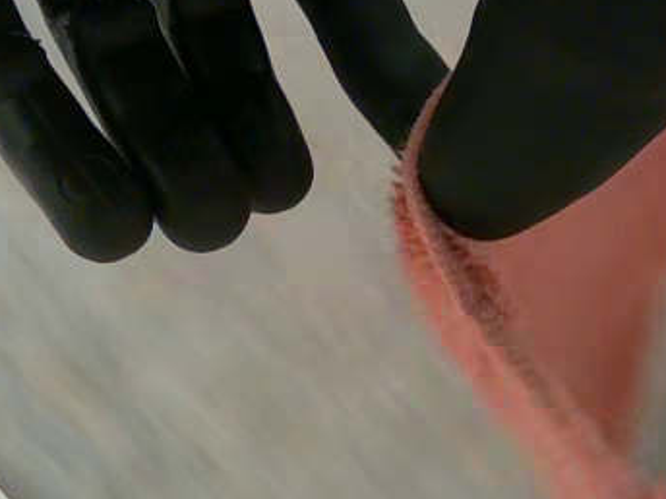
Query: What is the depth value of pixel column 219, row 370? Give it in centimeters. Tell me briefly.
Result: Pixel column 219, row 370 lies at roughly 53 cm from the camera.
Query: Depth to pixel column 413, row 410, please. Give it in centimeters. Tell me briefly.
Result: Relative to the camera, pixel column 413, row 410 sits at a depth of 53 cm.
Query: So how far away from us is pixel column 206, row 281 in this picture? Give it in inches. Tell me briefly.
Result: From the viewpoint of this photo, pixel column 206, row 281 is 21 in away.
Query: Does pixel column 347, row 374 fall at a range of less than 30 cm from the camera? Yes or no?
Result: No
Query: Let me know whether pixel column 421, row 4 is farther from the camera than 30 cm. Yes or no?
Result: Yes
